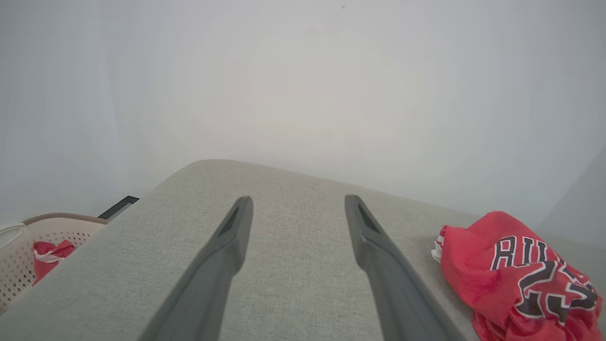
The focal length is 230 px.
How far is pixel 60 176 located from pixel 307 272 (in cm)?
69.1

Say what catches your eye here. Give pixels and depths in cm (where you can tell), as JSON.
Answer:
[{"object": "pale perforated basket", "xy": [19, 255]}, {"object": "red cloth", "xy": [50, 251], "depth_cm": 51.0}]

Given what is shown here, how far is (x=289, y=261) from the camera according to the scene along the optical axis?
28.5cm

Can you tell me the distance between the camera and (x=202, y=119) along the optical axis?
0.649 metres

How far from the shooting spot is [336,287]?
26.3 centimetres

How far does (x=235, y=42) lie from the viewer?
54.8 cm

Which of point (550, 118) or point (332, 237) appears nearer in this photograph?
point (332, 237)

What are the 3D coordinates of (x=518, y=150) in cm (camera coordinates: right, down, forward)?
(57.6, -3.6, 59.1)

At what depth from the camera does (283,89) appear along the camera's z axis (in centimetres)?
58.4

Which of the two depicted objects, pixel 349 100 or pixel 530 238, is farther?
pixel 349 100

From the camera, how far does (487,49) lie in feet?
1.628

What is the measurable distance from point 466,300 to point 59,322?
15.89 inches

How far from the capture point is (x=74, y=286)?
0.734 feet

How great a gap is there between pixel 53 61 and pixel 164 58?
0.232 m

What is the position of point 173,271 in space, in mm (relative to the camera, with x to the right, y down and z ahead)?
(-141, 118, 255)

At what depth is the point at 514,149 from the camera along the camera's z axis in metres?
0.591

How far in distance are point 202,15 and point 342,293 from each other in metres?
0.623

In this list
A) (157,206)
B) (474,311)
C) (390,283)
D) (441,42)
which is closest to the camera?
(390,283)
